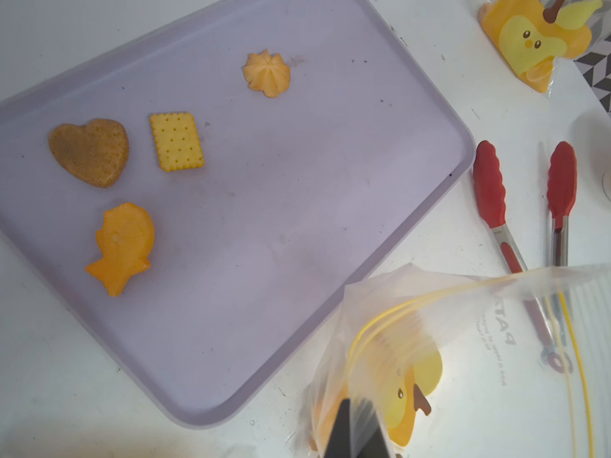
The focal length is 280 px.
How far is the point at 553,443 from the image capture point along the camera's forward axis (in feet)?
0.89

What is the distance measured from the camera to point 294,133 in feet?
0.98

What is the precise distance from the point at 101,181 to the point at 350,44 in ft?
0.94

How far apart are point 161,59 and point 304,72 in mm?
137

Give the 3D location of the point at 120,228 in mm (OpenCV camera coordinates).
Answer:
(-142, 1, 240)

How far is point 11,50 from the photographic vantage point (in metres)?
0.27

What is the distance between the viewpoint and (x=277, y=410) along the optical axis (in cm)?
23.4

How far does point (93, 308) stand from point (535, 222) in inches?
18.48

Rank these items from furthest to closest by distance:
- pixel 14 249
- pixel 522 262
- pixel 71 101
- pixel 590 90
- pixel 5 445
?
pixel 590 90 > pixel 522 262 > pixel 71 101 > pixel 14 249 > pixel 5 445

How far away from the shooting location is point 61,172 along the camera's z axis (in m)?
0.25

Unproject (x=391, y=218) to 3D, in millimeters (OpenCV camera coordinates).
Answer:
(94, -10, 298)

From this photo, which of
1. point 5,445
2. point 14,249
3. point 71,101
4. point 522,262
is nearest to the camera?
point 5,445

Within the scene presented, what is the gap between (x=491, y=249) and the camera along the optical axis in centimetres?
31.4

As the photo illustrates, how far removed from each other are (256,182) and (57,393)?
20.8 centimetres

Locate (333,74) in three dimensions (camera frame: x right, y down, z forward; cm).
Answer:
(3.5, -16.2, 32.5)

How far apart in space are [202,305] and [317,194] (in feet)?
0.47

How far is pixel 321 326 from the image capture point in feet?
0.85

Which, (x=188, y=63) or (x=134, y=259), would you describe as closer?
(x=134, y=259)

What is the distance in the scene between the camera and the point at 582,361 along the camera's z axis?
0.981ft

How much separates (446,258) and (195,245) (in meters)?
0.26

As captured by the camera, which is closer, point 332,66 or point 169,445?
point 169,445

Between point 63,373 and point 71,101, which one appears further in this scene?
point 71,101

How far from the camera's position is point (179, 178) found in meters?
0.27
